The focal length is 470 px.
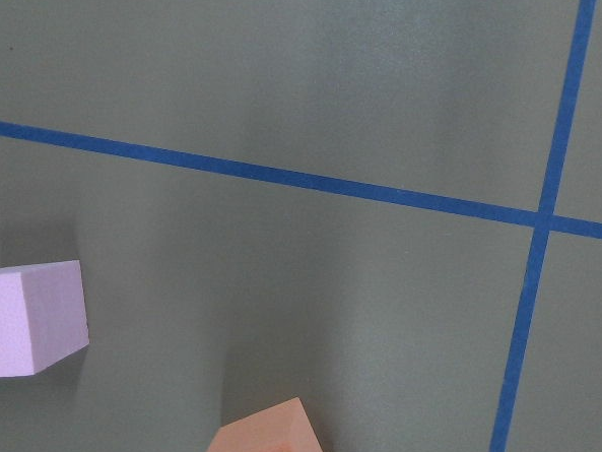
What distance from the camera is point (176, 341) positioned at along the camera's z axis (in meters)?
0.33

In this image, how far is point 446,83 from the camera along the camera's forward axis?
0.30 m

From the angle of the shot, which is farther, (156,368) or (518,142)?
(156,368)

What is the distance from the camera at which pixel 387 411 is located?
317 mm

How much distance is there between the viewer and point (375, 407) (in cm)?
31.7

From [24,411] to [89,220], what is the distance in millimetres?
149

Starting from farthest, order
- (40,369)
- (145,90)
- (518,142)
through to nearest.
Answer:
(145,90), (518,142), (40,369)

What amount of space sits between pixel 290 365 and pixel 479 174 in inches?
7.08

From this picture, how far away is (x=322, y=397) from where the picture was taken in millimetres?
321

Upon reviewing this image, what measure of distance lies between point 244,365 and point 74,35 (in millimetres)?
257

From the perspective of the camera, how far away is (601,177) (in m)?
0.30

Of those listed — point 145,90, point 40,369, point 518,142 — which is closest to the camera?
point 40,369

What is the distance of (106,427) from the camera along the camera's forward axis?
0.34 m

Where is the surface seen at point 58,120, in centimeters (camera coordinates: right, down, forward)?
(-17.0, -7.4, 33.0)

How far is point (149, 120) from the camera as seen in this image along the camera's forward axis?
324 millimetres

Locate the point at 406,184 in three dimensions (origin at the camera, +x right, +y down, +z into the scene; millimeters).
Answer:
(70, -28, 309)

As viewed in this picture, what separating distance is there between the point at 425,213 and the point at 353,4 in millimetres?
145

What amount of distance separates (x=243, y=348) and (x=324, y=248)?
0.295 ft

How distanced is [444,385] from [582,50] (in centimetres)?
23.4

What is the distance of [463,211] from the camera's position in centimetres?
30.6

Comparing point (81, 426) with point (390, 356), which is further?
point (81, 426)

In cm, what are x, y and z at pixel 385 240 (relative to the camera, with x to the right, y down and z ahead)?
(5.6, 1.0, 31.2)

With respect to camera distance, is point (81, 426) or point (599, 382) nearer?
point (599, 382)
